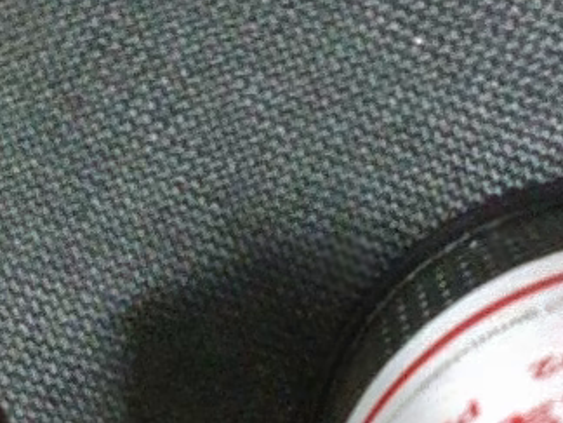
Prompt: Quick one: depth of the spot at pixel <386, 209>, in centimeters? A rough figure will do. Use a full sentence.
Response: Seen from the camera, the spot at pixel <386, 209> lies at a depth of 14 centimeters.

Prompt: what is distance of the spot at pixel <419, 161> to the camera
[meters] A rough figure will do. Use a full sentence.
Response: Along the camera's viewing axis, the spot at pixel <419, 161> is 0.14 meters out.

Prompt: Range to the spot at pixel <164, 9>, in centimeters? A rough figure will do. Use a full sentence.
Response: From where the picture was taken, the spot at pixel <164, 9> is about 14 centimeters away.

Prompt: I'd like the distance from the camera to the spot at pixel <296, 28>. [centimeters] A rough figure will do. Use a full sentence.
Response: In this image, the depth of the spot at pixel <296, 28> is roughly 13 centimeters.

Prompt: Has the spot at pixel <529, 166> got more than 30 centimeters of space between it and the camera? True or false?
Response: false

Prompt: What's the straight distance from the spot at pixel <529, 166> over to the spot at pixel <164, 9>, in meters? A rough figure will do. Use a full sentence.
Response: The segment joining the spot at pixel <529, 166> and the spot at pixel <164, 9> has a length of 0.05 meters.

